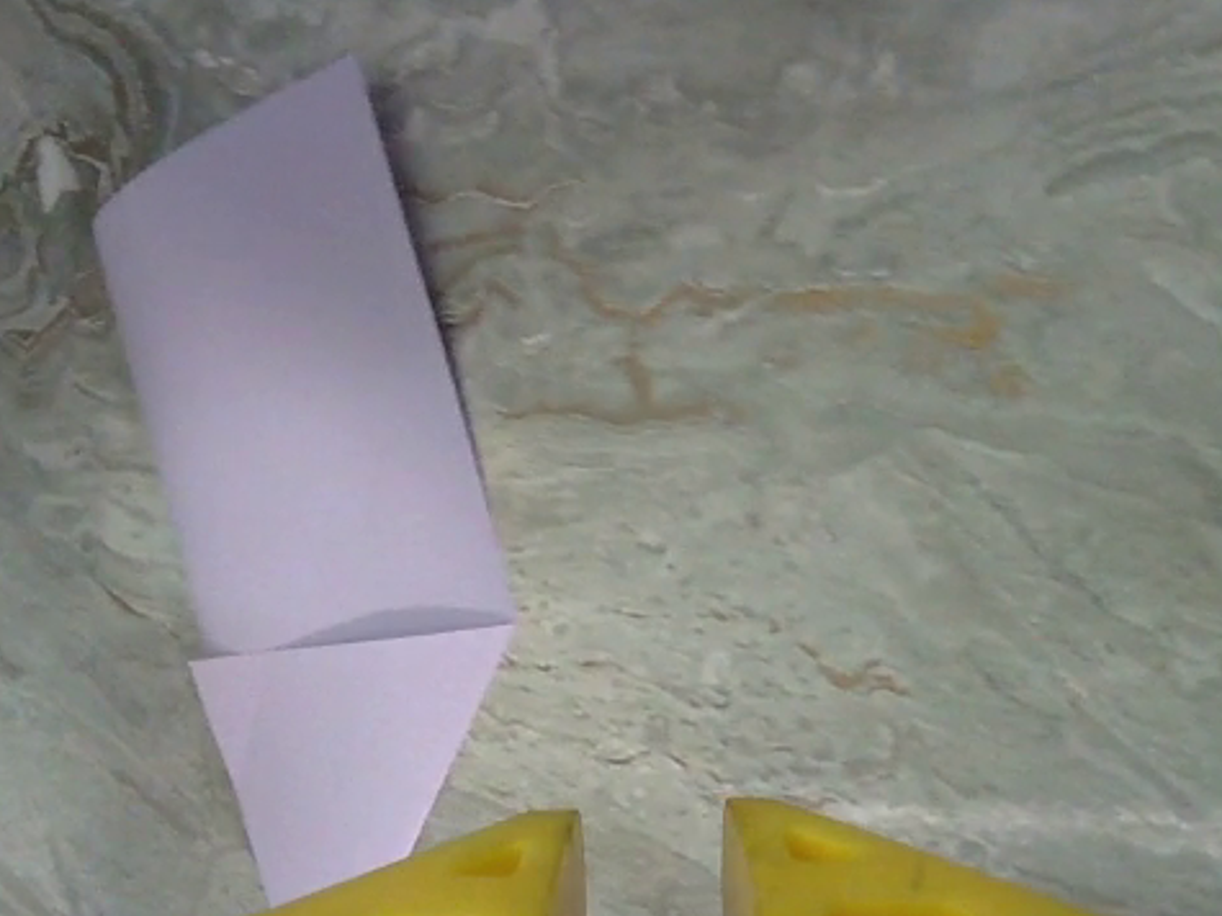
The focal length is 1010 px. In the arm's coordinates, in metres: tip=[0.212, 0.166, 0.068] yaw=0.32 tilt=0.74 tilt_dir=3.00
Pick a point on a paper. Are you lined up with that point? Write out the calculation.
Paper: pixel (266, 284)
Going straight down, the gripper lands at: (903, 691)
Gap right in the picture ~ -0.138 m
Gap up in the picture ~ 0.060 m
Picture right, in the arm's axes = (cos(yaw), sin(yaw)) = (cos(0.32), sin(0.32)) = (0.949, 0.315)
Picture up, in the arm's axes = (-sin(yaw), cos(yaw)) = (-0.315, 0.949)
Move = gap right * picture right + gap up * picture up = -0.138 * (0.949, 0.315) + 0.060 * (-0.315, 0.949) = (-0.150, 0.013) m
Goal = tip + move = (0.212, 0.166) + (-0.150, 0.013) = (0.062, 0.179) m
Length of the move = sqrt((-0.150)**2 + 0.013**2) = 0.151 m
Lined up (within 0.02 m)? 0.151 >= 0.02, so no
